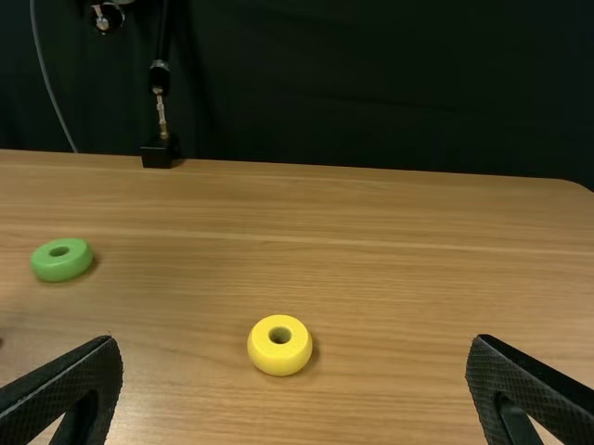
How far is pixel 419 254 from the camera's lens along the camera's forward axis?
1.333 ft

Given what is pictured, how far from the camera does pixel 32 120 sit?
2.289 feet

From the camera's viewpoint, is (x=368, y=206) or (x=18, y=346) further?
(x=368, y=206)

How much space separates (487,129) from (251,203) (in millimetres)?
472

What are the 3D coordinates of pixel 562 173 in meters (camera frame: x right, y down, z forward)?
(0.525, -0.097, 0.687)

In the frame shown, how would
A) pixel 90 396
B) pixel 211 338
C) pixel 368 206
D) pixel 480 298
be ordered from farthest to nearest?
pixel 368 206 → pixel 480 298 → pixel 211 338 → pixel 90 396

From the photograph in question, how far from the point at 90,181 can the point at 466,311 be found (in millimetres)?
521

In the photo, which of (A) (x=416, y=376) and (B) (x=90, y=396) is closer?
(B) (x=90, y=396)

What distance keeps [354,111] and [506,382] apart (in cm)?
64.0

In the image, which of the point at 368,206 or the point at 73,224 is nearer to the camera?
the point at 73,224

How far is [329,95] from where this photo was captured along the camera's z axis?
655mm

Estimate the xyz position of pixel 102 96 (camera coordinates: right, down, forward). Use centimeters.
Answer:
(-35.1, -23.8, 66.6)

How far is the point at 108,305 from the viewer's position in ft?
1.043

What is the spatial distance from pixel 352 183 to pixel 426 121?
222 millimetres

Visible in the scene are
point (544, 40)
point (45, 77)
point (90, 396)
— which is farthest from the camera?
point (45, 77)

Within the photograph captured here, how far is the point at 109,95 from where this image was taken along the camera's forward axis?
0.664 metres

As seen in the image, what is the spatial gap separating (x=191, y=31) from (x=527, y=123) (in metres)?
0.622

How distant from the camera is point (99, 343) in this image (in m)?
0.087

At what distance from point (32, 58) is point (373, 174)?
639 millimetres

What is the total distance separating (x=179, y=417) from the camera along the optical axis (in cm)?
23.4

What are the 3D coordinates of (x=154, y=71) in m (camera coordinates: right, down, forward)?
(-0.216, -0.241, 0.565)

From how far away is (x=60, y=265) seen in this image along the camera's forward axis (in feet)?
1.095

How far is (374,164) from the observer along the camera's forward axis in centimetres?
71.2
